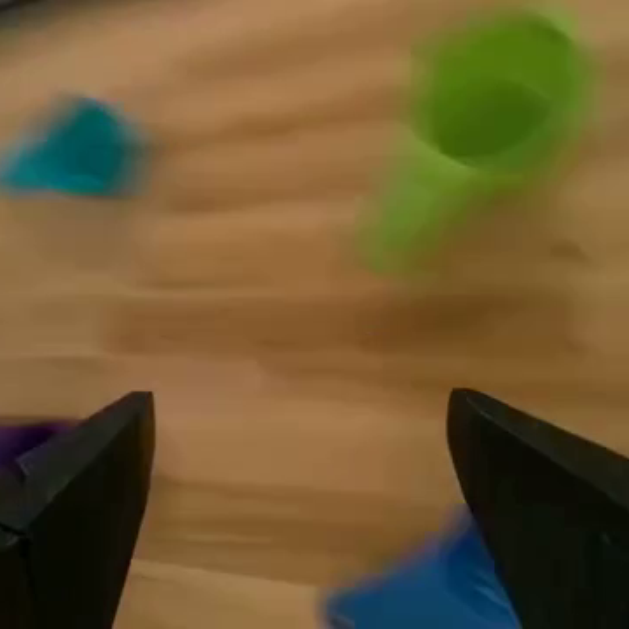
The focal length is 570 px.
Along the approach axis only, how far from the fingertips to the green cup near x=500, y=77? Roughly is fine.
Roughly 23 centimeters
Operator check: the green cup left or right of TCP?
Right
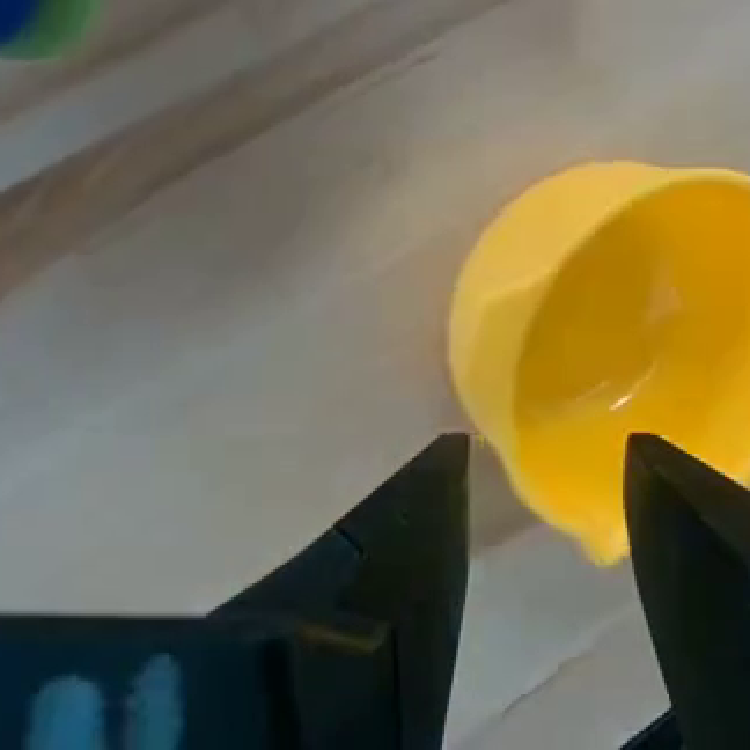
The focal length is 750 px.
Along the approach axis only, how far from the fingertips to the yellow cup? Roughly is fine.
Roughly 7 centimeters
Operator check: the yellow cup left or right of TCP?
Right
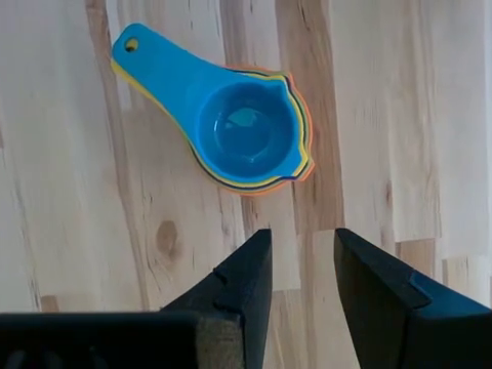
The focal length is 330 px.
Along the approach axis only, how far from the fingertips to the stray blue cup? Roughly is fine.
Roughly 13 centimeters
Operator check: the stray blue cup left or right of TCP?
Left
